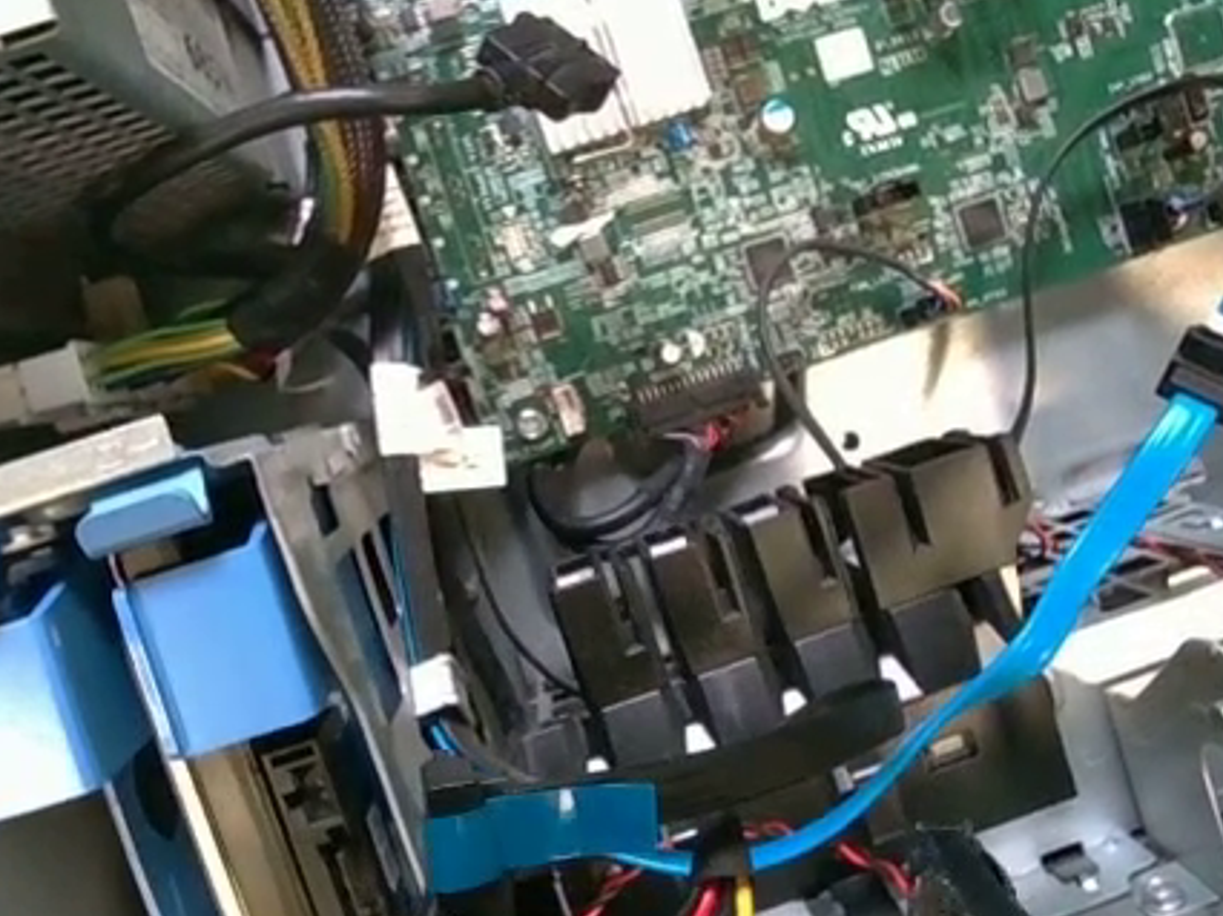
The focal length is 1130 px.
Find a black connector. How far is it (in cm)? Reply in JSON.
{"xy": [544, 67], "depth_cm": 22.2}
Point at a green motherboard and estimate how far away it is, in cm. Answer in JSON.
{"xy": [868, 116], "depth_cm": 29.9}
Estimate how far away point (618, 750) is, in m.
0.224
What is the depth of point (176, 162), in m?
0.203
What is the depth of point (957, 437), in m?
0.248
